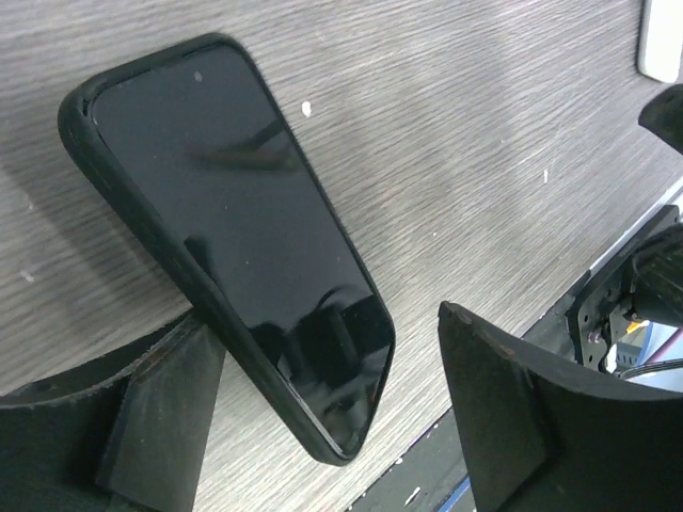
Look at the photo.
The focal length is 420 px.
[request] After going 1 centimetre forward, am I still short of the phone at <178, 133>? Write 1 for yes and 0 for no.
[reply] 1
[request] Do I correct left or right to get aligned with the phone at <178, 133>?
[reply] Left
